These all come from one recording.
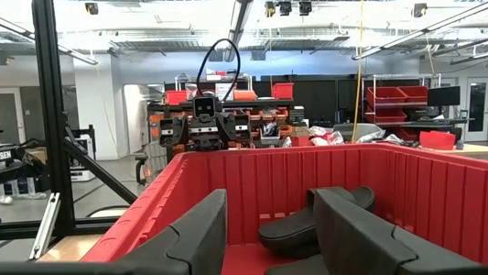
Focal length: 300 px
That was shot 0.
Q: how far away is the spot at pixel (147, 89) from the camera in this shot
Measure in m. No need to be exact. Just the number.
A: 6.0
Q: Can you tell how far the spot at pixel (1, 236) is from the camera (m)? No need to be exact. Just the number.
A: 0.7
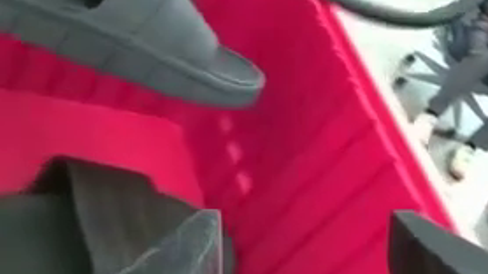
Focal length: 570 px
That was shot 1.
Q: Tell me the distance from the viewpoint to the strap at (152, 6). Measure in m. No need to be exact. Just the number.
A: 0.3
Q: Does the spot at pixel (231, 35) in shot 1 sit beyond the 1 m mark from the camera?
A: No
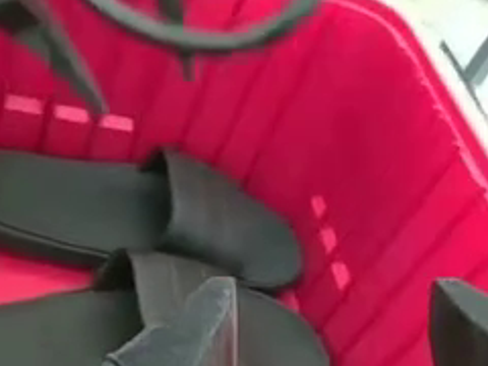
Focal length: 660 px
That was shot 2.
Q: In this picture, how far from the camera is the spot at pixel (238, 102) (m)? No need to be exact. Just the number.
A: 0.5
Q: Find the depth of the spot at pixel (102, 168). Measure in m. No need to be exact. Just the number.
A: 0.5
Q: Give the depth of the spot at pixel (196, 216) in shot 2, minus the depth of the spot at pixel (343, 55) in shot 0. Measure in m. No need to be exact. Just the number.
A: -5.3
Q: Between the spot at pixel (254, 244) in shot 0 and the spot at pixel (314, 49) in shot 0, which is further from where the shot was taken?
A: spot at pixel (314, 49) in shot 0
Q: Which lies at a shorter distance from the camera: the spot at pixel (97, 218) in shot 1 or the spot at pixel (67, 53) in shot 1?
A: spot at pixel (67, 53) in shot 1
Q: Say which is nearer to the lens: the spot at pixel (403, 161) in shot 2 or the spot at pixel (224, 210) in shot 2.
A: spot at pixel (403, 161) in shot 2
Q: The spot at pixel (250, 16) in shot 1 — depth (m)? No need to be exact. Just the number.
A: 0.5
